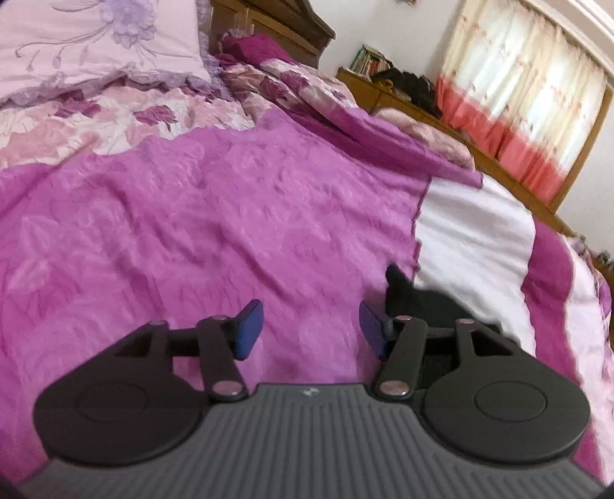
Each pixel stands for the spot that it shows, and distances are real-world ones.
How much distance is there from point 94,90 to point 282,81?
51.9cm

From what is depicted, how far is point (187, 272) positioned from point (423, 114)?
2.312m

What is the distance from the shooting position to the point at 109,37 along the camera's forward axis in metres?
0.379

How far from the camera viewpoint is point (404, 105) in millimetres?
2054

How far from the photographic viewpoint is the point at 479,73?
1934 millimetres

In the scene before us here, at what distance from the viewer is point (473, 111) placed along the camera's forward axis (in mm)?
2077

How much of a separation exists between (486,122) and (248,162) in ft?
8.282

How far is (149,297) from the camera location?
158 millimetres

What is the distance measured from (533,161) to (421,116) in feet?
3.708

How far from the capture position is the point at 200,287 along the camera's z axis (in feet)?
0.623

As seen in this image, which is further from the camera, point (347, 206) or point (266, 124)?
point (266, 124)

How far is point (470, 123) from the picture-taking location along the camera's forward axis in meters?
2.125

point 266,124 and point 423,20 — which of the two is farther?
point 423,20

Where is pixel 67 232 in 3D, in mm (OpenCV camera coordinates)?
(-178, -4, 152)

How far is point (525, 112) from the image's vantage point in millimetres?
1819

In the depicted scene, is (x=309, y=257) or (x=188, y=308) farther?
(x=309, y=257)

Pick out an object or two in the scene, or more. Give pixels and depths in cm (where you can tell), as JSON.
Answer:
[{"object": "black garment", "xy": [430, 303]}, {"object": "magenta bedspread", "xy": [192, 230], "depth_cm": 22.6}, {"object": "pale floral pillow", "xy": [96, 42]}]

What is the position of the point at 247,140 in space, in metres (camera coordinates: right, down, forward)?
(-0.097, -0.147, 0.410)
